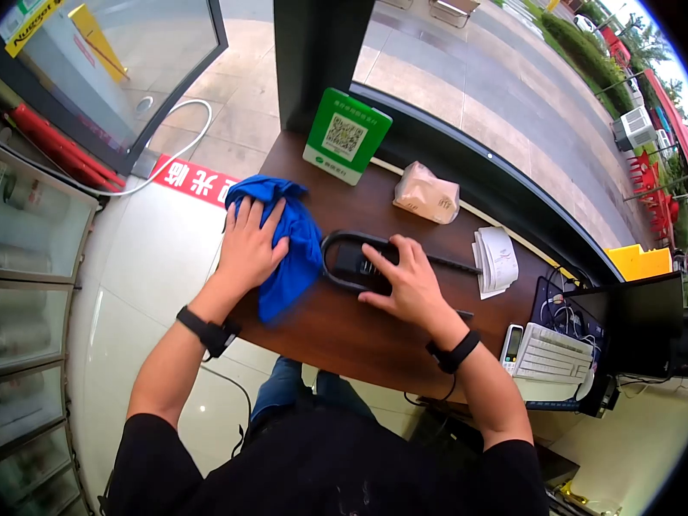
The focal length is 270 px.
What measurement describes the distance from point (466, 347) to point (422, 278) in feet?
0.43

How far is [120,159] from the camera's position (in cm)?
110.1

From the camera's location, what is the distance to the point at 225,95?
1427mm

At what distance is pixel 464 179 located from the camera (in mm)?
501

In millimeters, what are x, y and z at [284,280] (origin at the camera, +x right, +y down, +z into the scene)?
(-97, 37, 426)

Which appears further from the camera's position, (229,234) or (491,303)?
(491,303)

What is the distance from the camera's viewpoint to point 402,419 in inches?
54.40

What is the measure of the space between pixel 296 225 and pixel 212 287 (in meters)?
0.17

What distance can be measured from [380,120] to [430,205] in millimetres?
174

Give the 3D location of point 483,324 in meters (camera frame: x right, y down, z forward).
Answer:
(0.298, 0.141, 0.496)

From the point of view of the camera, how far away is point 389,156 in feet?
1.61

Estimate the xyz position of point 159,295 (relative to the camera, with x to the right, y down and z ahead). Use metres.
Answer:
(-1.319, 0.267, 1.545)

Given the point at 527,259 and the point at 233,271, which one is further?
the point at 527,259

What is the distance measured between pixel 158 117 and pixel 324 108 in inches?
58.22

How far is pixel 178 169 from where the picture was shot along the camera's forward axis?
126.8 centimetres

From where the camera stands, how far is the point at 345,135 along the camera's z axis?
15.68 inches

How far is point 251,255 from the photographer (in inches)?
15.11

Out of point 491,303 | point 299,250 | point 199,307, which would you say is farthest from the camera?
point 491,303

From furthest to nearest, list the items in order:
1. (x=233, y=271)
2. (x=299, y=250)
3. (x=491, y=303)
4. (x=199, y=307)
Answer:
1. (x=491, y=303)
2. (x=299, y=250)
3. (x=233, y=271)
4. (x=199, y=307)

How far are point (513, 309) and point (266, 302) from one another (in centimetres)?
53.0

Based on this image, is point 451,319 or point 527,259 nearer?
point 451,319

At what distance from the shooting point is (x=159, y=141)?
1283 millimetres

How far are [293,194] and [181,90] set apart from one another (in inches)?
59.09
